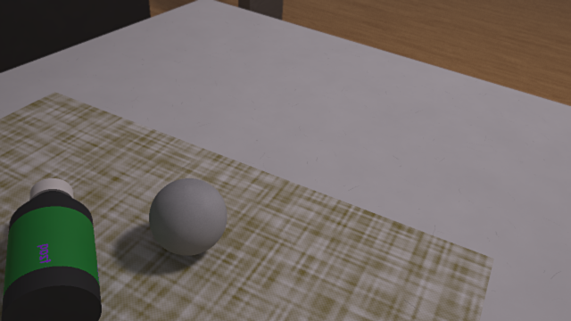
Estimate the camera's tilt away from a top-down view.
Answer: 54 deg
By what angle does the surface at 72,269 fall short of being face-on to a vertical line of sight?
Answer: 34 deg
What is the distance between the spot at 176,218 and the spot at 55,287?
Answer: 86 mm
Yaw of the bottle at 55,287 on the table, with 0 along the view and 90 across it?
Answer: 24 deg
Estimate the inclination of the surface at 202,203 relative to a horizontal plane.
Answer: 36 deg
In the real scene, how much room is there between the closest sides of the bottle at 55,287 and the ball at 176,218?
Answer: 38 mm
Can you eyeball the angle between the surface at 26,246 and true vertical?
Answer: 68 deg
